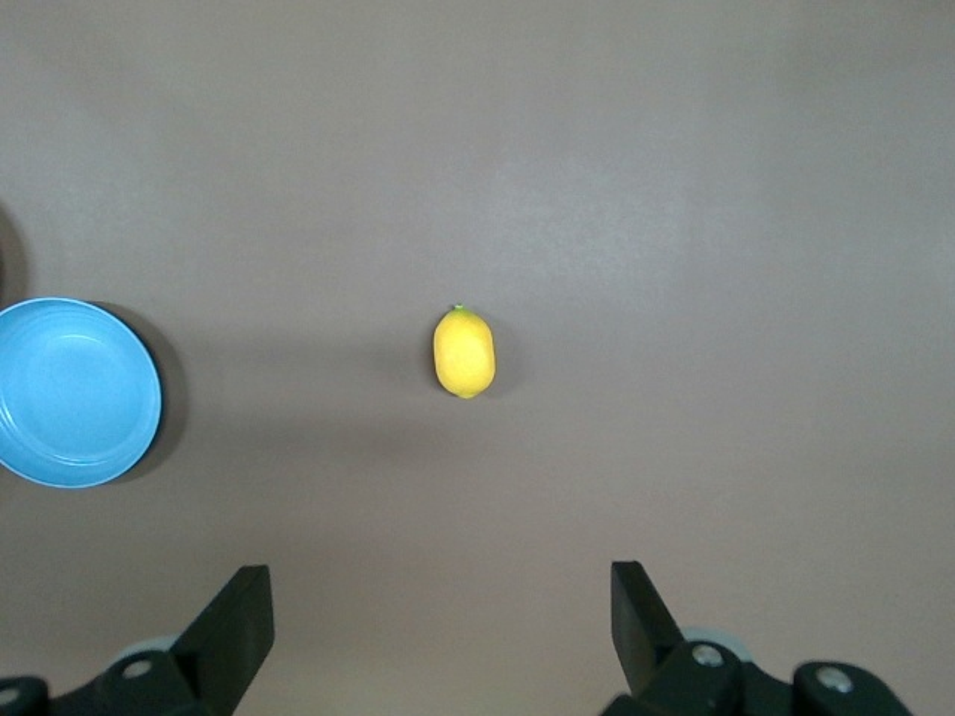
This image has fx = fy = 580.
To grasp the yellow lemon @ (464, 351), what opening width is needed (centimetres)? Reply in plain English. A grasp on the yellow lemon @ (464, 351) requires a jaw opening of about 6.1 centimetres.
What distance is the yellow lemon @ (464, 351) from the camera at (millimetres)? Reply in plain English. The depth of the yellow lemon @ (464, 351) is 551 millimetres.
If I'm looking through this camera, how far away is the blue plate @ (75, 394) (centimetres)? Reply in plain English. Relative to the camera, the blue plate @ (75, 394) sits at a depth of 60.5 centimetres.
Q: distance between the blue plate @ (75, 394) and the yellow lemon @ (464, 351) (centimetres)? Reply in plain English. As the crow flies, the blue plate @ (75, 394) to the yellow lemon @ (464, 351) is 42.0 centimetres.
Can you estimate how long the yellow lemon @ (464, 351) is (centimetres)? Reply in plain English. Based on the photo, the length of the yellow lemon @ (464, 351) is estimated at 9.1 centimetres.
